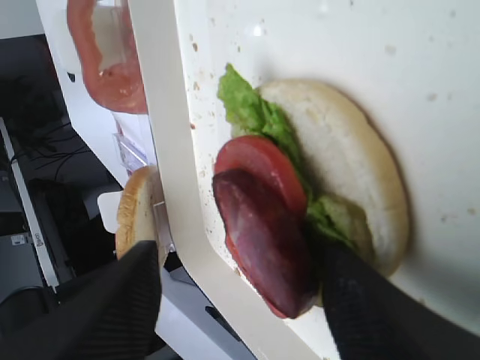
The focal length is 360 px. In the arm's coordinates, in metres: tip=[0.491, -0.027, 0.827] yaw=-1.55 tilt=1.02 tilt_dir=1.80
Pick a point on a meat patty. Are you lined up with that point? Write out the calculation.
Meat patty: at (266, 240)
Going straight down, the gripper lands at: (266, 257)
Gap right in the image ≈ -0.001 m
Gap up in the image ≈ 0.008 m
Image right, in the arm's axes = (cos(yaw), sin(yaw)) = (cos(-1.55), sin(-1.55)) = (0.021, -1.000)
Image up, in the arm's axes = (-sin(yaw), cos(yaw)) = (1.000, 0.021)
Move = gap right × image right + gap up × image up = -0.001 × (0.021, -1.000) + 0.008 × (1.000, 0.021) = (0.008, 0.001) m
Target = tip + move = (0.491, -0.027) + (0.008, 0.001) = (0.499, -0.026) m
Distance to move = √(0.008² + 0.001²) = 0.008 m
Lined up (within 0.02 m)? 0.008 < 0.02, so yes
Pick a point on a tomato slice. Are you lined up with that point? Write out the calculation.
Tomato slice: at (259, 169)
Going straight down, the gripper lands at: (266, 257)
Gap right in the image ≈ -0.017 m
Gap up in the image ≈ 0.024 m
Image right, in the arm's axes = (cos(yaw), sin(yaw)) = (cos(-1.55), sin(-1.55)) = (0.021, -1.000)
Image up, in the arm's axes = (-sin(yaw), cos(yaw)) = (1.000, 0.021)
Move = gap right × image right + gap up × image up = -0.017 × (0.021, -1.000) + 0.024 × (1.000, 0.021) = (0.024, 0.018) m
Target = tip + move = (0.491, -0.027) + (0.024, 0.018) = (0.515, -0.009) m
Distance to move = √(0.024² + 0.018²) = 0.030 m
Lined up (within 0.02 m)? 0.030 ≥ 0.02, so no
